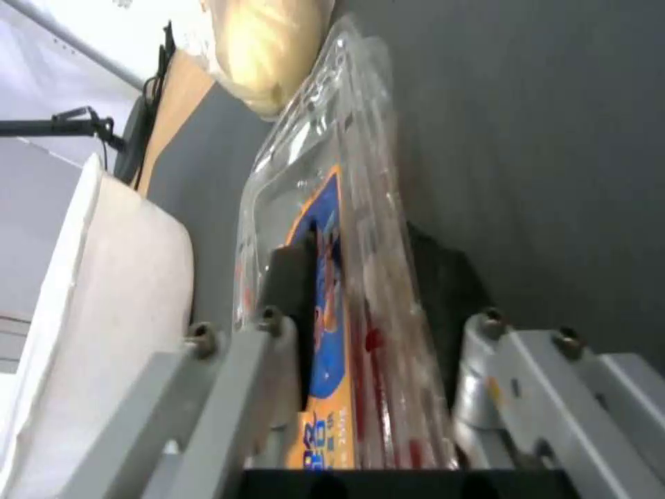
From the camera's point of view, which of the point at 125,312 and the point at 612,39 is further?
the point at 125,312

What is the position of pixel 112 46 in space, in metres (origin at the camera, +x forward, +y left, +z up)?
(0.709, 0.464, 0.319)

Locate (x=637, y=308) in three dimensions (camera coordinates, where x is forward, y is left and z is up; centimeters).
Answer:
(8.5, -7.9, -1.2)

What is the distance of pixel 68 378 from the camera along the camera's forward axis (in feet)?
0.70

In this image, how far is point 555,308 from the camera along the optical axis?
98 millimetres

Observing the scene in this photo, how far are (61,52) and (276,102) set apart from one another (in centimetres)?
73.6

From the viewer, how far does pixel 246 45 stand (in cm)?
19.8

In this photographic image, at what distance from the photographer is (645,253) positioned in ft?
0.28

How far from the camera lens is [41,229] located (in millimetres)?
912

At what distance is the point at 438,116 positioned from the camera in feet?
0.47

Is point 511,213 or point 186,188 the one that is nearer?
point 511,213

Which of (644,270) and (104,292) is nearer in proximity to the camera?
(644,270)

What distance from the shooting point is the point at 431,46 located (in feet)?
0.51

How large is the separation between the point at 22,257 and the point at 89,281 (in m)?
0.91

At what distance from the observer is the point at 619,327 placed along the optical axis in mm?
87

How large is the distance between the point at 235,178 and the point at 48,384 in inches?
6.15

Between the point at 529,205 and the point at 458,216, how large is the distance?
24 mm

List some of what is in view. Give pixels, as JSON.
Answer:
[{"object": "tray", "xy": [332, 208]}]
